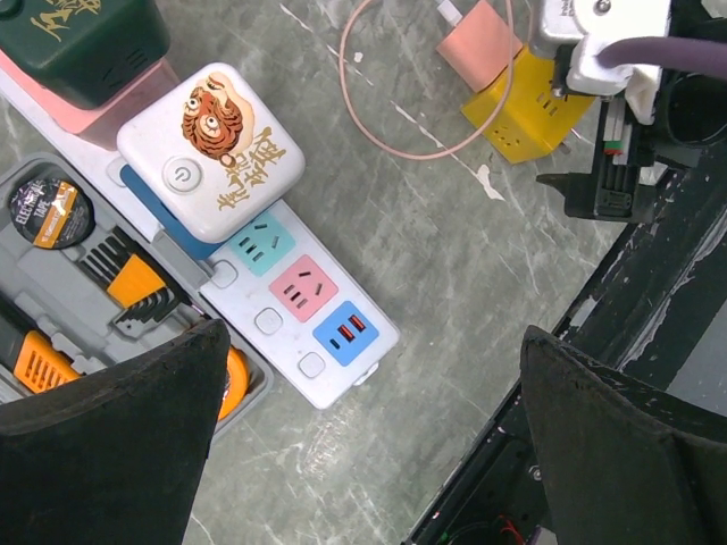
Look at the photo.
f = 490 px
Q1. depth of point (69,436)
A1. Depth: 7.8 centimetres.

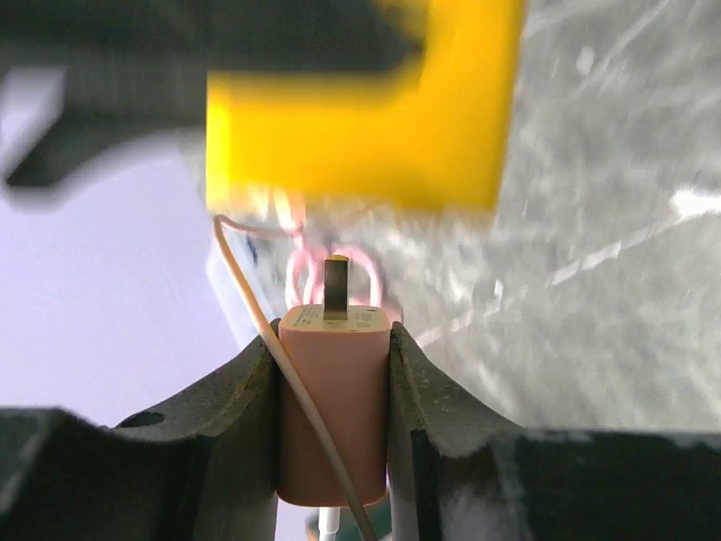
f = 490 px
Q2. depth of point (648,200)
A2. Depth: 22.4 centimetres.

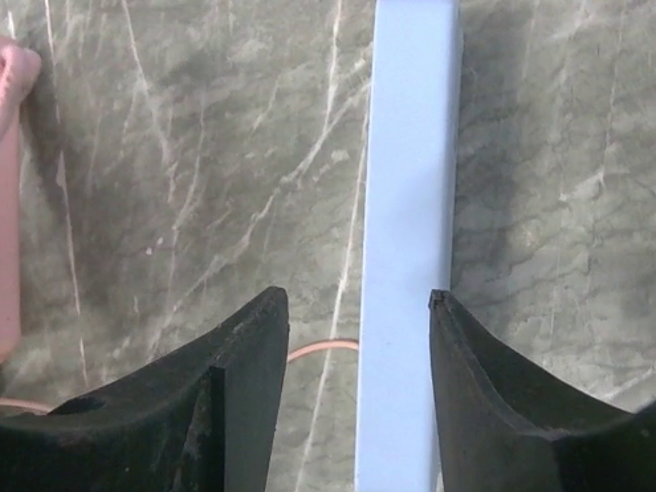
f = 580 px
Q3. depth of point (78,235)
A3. Depth: 36.0 centimetres.

